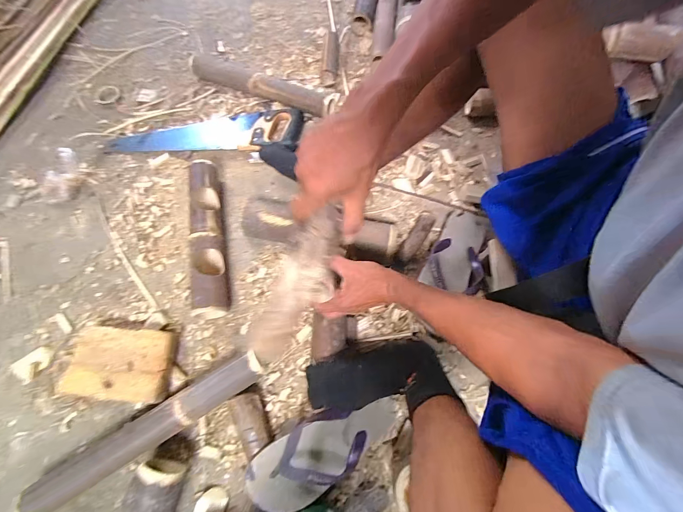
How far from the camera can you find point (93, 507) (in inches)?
19.16

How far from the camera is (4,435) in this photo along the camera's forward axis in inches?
19.85

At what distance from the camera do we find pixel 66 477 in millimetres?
453

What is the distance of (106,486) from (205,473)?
154 mm

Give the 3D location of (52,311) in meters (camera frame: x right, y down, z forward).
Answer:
(-0.534, 0.103, 0.579)

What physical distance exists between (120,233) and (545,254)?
75.4 cm

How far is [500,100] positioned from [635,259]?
312mm

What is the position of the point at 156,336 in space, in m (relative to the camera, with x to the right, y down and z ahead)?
(-0.318, 0.139, 0.538)

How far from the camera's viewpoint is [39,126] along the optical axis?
0.722m

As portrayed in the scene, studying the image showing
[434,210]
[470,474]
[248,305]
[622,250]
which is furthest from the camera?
[434,210]

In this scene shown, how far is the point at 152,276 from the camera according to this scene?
0.618 m

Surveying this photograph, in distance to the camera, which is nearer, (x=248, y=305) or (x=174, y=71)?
(x=248, y=305)

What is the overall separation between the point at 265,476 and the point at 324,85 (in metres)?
0.829

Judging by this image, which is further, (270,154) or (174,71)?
(174,71)

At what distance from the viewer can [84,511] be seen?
484mm

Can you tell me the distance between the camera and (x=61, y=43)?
793mm

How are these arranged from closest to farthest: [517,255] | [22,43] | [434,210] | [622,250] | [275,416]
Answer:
[622,250]
[517,255]
[275,416]
[434,210]
[22,43]

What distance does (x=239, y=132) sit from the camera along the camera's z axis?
727 millimetres

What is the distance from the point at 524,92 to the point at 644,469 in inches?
16.26

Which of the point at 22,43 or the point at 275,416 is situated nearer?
the point at 275,416

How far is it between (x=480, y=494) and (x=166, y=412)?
0.454 m

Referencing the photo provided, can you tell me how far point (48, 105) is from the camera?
0.741 metres

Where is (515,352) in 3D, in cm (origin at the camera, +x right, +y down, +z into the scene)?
(16.7, 9.2, 30.0)
